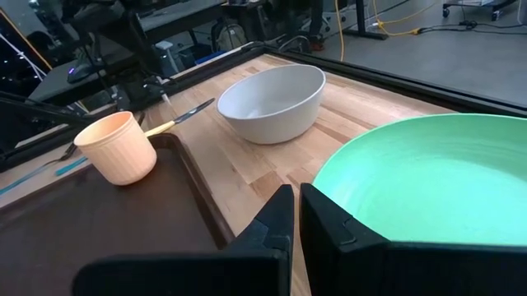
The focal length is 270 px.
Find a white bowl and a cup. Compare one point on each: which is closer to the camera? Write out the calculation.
White bowl: at (269, 104), depth: about 48.4 cm
Cup: at (112, 142), depth: about 36.7 cm
Depths: 36.7 < 48.4
Closer: cup
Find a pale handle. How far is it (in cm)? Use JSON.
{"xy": [165, 127], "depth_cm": 54.8}
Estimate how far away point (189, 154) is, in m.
0.45
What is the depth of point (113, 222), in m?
0.35
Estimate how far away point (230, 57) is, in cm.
79.8
